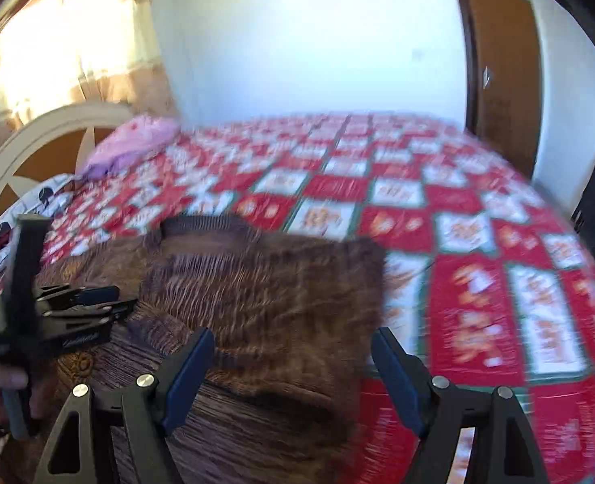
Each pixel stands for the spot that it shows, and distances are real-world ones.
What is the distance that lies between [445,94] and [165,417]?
2.346 meters

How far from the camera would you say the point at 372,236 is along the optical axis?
11.11 inches

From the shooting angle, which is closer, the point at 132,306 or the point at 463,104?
the point at 132,306

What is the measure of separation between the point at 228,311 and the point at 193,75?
2.591 meters

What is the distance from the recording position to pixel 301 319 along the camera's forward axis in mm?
186

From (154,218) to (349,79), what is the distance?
196.0cm

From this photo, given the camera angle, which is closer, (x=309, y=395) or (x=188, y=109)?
(x=309, y=395)

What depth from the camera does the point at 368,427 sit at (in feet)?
0.396

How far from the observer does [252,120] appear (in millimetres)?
1250

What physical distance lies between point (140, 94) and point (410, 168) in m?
1.916

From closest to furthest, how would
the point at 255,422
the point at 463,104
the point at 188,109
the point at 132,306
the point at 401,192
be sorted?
the point at 255,422 < the point at 132,306 < the point at 401,192 < the point at 463,104 < the point at 188,109

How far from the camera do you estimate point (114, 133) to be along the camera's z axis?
1.045 m

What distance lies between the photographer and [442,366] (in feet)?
0.470

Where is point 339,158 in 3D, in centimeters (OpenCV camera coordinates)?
(8.9, -17.6, 49.9)

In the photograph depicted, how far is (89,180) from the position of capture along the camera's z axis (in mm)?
931

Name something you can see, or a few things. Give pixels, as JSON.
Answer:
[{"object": "cream headboard", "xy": [42, 145]}]

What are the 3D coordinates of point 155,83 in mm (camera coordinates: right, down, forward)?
(-1091, -1280, 1428)

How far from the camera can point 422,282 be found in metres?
0.212
